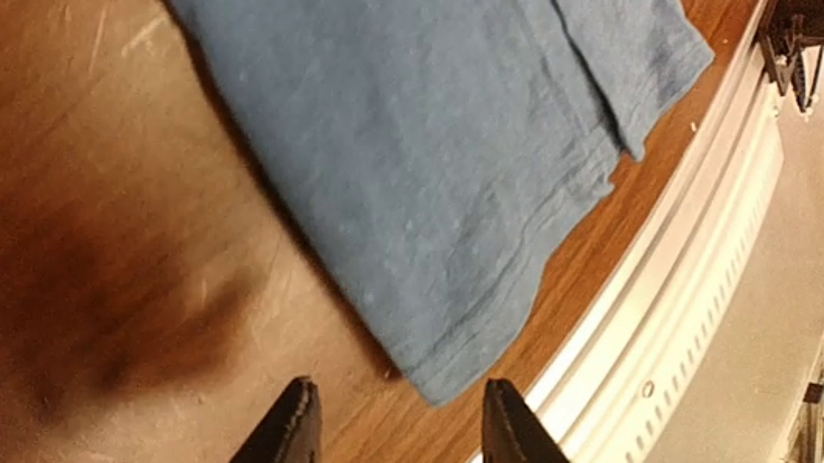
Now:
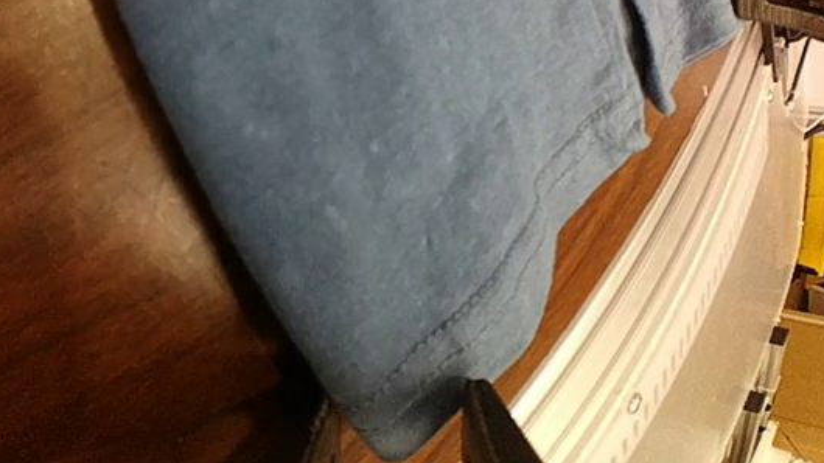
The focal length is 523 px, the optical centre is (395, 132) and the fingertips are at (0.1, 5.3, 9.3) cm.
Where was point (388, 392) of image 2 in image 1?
[430, 360]
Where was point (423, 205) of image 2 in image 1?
[442, 254]
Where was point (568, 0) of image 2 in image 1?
[536, 103]
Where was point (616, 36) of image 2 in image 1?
[578, 117]
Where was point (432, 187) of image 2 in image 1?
[447, 243]
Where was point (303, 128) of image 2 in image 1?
[368, 224]
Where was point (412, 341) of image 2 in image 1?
[443, 330]
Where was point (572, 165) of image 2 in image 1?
[552, 214]
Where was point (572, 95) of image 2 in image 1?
[546, 167]
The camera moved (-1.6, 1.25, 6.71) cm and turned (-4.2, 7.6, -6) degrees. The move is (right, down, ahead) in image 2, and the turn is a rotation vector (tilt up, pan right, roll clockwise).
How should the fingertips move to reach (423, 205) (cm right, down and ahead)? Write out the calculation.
In image 1: (442, 254)
Lens distortion: small
Corrected for the turn = (442, 254) rotated by (4.2, -7.6, 6) degrees = (362, 215)
Disparity in x = 362 - 423 = -61 px
Pixels from centre = 362 - 395 = -33 px
Depth = (focal length × move right - pixels from centre × move ahead) / disparity = (523 × (-1.6) - (-33) × 6.71) / (-61) = (-836.8 - (-221.43)) / (-61) = -615.37 / (-61) = 10.1 cm
Right of the camera = (x - centre x) × depth / focal length = (423 - 395) × 10.1 / 523 = 0.5 cm
Down from the camera = (y - centre y) × depth / focal length = (205 - 132) × 10.1 / 523 = 1.4 cm
Offset = (right, down, depth) - fingertips = (0.5, 1.4, 10.1) - (0.1, 5.3, 9.3) = (0.4, -3.9, 0.8) cm
Between the fingers? no
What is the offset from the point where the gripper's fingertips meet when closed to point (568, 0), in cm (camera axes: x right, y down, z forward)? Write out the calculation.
In image 1: (536, 103)
Lens distortion: small
Corrected for the turn = (536, 103) rotated by (4.2, -7.6, 6) degrees = (469, 77)
Disparity in x = 469 - 568 = -99 px
Pixels from centre = 469 - 395 = 74 px
Depth = (focal length × move right - pixels from centre × move ahead) / disparity = (523 × (-1.6) - 74 × 6.71) / (-99) = (-836.8 - 496.54) / (-99) = -1333.34 / (-99) = 13.5 cm
Right of the camera ≈ 4.7 cm
Down from the camera ≈ -3.6 cm
Offset = (right, down, depth) - fingertips = (4.7, -3.6, 13.5) - (0.1, 5.3, 9.3) = (4.6, -8.9, 4.2) cm
Between the fingers? no
